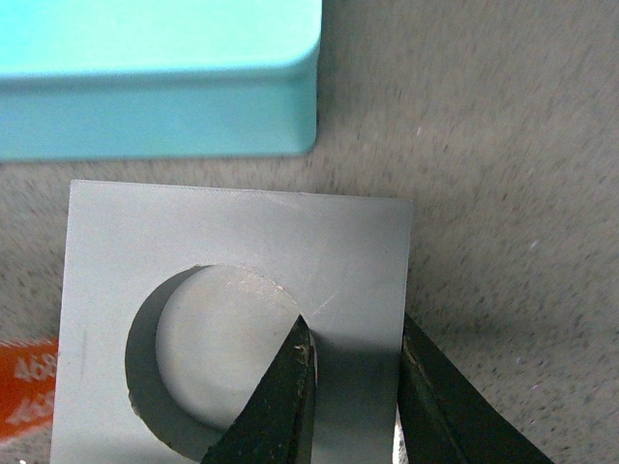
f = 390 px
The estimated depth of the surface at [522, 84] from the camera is 24.4cm.
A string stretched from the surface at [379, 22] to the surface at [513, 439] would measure 27.3cm.
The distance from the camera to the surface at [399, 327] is 8.8cm.
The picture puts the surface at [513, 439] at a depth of 6.0cm.
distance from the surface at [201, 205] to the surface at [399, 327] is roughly 5.6cm
